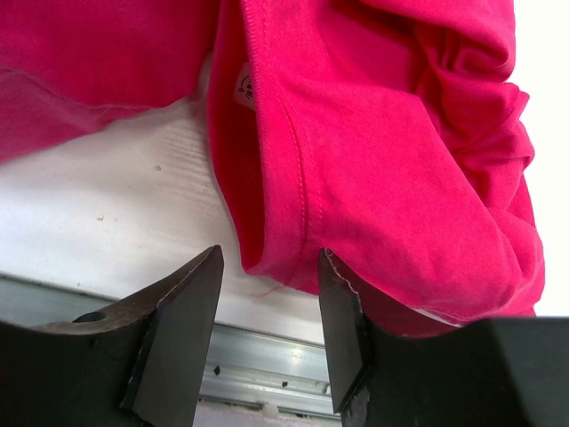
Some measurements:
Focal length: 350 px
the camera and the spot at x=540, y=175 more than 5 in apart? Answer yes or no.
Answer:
Yes.
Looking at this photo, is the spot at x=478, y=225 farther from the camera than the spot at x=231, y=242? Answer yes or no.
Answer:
No.
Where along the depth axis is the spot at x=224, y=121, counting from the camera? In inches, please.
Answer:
Approx. 6.5 in.
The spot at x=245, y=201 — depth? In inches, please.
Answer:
Approx. 6.8 in.
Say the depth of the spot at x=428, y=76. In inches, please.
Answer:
Approx. 7.2 in.
